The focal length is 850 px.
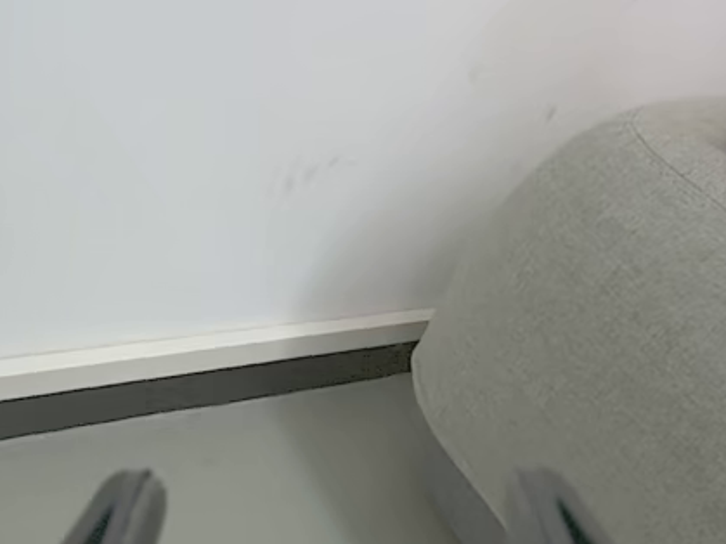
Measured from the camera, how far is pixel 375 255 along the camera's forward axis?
668mm

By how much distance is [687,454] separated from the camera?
0.409m

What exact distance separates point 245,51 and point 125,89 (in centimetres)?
7.1

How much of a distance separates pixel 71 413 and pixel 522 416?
1.046ft

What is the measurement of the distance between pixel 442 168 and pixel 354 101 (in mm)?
109

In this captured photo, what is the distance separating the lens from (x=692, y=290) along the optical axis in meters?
0.424

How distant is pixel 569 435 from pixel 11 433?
1.232 feet

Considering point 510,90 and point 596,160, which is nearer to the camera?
point 596,160

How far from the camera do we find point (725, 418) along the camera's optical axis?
399mm

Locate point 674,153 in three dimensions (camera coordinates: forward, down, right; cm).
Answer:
(47.0, -6.0, 16.2)

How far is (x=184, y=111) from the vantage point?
0.499 metres

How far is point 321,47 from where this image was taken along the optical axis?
52.4cm

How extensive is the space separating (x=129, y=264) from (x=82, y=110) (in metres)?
0.113

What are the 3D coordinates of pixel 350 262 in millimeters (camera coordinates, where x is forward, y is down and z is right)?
(657, -6, -10)

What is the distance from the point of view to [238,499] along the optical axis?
0.594 m

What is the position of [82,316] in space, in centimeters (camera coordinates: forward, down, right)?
(54.8, 2.9, -18.4)

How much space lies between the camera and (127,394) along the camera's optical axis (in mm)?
613

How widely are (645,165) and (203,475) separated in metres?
0.360

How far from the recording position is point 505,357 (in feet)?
1.655
